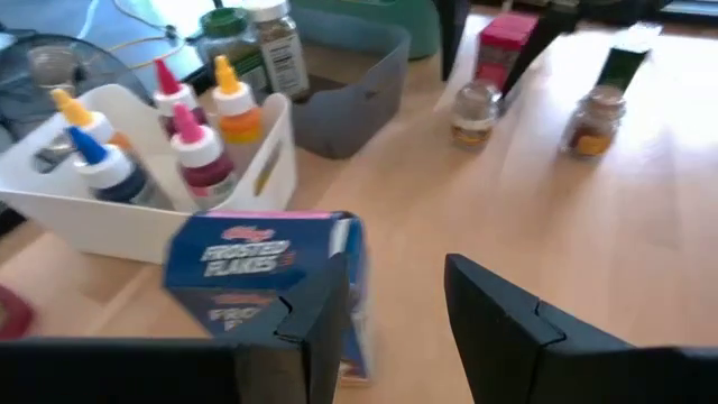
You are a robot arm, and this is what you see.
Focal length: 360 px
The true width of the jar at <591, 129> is 3.8 centimetres.
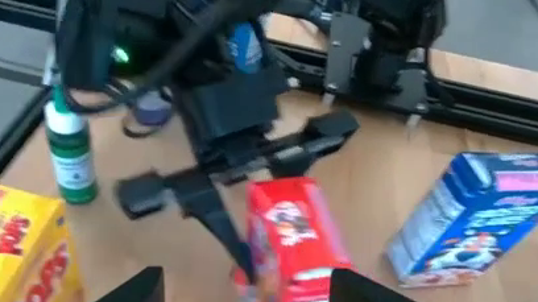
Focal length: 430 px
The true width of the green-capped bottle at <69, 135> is 3.1 centimetres.
